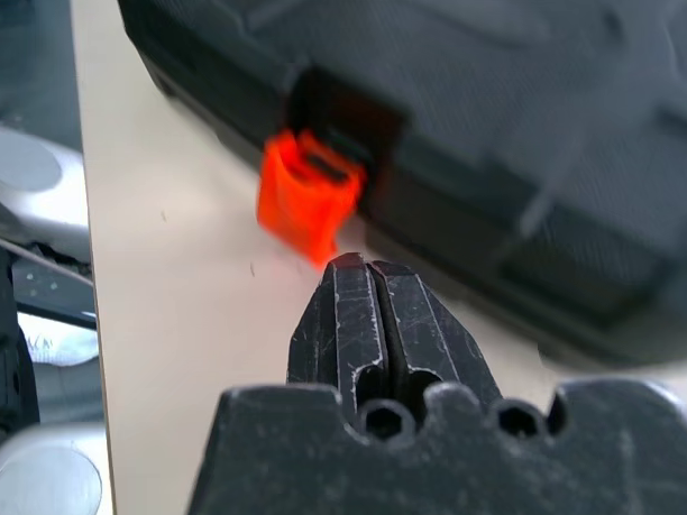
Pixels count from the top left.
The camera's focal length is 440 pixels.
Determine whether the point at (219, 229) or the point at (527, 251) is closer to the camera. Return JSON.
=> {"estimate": "point at (527, 251)"}
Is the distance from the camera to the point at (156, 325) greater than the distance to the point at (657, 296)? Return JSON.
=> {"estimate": true}
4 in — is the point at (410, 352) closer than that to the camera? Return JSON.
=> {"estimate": true}
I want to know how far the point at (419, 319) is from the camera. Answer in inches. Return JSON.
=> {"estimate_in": 2.8}
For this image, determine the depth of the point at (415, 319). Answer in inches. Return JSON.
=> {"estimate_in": 2.8}
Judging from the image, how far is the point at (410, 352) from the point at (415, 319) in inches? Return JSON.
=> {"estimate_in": 0.3}
